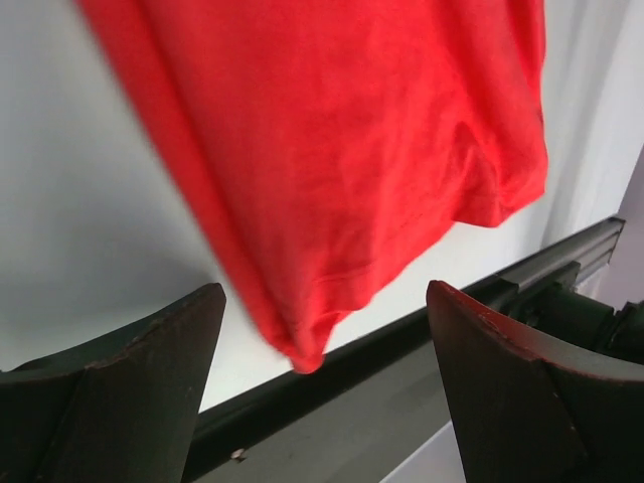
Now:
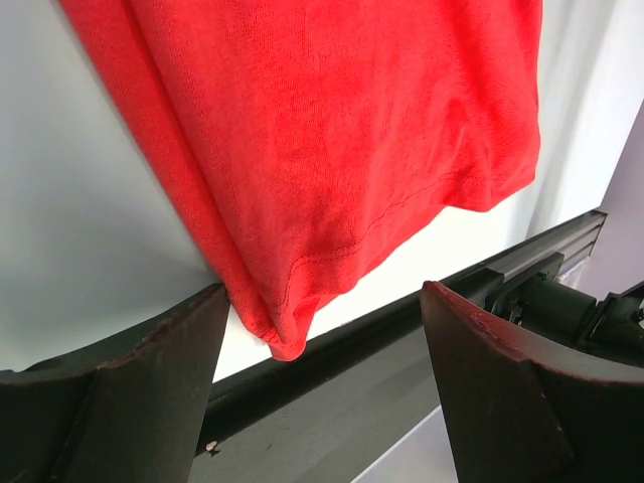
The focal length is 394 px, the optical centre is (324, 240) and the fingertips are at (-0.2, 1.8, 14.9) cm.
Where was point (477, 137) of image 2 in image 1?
[484, 157]
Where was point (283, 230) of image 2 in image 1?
[301, 253]
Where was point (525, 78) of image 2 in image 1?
[529, 101]
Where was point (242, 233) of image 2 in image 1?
[261, 254]
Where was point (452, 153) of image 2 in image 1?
[461, 173]
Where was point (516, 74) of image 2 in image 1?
[520, 98]
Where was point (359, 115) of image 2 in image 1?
[371, 145]
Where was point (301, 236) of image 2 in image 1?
[318, 258]
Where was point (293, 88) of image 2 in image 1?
[309, 125]
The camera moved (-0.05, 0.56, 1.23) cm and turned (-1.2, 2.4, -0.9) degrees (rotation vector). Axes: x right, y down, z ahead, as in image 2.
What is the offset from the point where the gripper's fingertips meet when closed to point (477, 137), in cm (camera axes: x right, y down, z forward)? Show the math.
Same point in image 1: (484, 157)
Lens distortion: small
With the camera's turn undone = (484, 157) rotated by (1.2, -2.4, 0.9) degrees = (467, 152)
Disparity in y = 152 - 137 = 15 px
Pixels from centre = 152 - 240 = -88 px
Depth = (focal length · move down - pixels from centre · move ahead) / disparity = (394 · 0.56 - (-88) · 1.23) / 15 = (220.64 - (-108.24)) / 15 = 328.88 / 15 = 21.9 cm
Right of the camera = (x - centre x) · depth / focal length = (477 - 324) · 21.9 / 394 = 8.5 cm
Down from the camera = (y - centre y) · depth / focal length = (137 - 240) · 21.9 / 394 = -5.7 cm
From the fingertips = (right, down, depth) - fingertips = (8.5, -5.7, 21.9) - (-0.2, 1.8, 14.9) = (8.7, -7.5, 7.0) cm
Is that point where the fingertips would close? no
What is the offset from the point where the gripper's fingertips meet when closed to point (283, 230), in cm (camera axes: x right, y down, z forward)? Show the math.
Same point in image 1: (301, 253)
Lens distortion: small
With the camera's turn undone = (301, 253) rotated by (1.2, -2.4, 0.9) degrees = (284, 244)
Disparity in y = 244 - 230 = 14 px
Pixels from centre = 244 - 240 = 4 px
Depth = (focal length · move down - pixels from centre · move ahead) / disparity = (394 · 0.56 - 4 · 1.23) / 14 = (220.64 - 4.92) / 14 = 215.72 / 14 = 15.4 cm
Right of the camera = (x - centre x) · depth / focal length = (283 - 324) · 15.4 / 394 = -1.6 cm
Down from the camera = (y - centre y) · depth / focal length = (230 - 240) · 15.4 / 394 = -0.4 cm
From the fingertips = (right, down, depth) - fingertips = (-1.6, -0.4, 15.4) - (-0.2, 1.8, 14.9) = (-1.4, -2.2, 0.5) cm
Is that point where the fingertips would close? no
